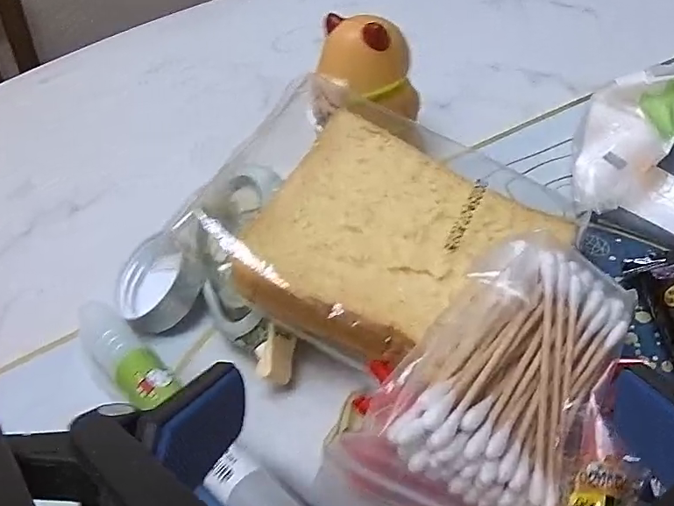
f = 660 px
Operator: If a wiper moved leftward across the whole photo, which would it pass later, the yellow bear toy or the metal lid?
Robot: the metal lid
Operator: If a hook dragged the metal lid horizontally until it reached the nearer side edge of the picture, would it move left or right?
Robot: left
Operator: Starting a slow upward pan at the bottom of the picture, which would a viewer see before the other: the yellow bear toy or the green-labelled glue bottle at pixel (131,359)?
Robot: the green-labelled glue bottle
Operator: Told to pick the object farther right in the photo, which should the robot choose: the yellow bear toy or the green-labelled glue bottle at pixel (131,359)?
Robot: the yellow bear toy
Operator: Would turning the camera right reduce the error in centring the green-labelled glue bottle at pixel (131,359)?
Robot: no
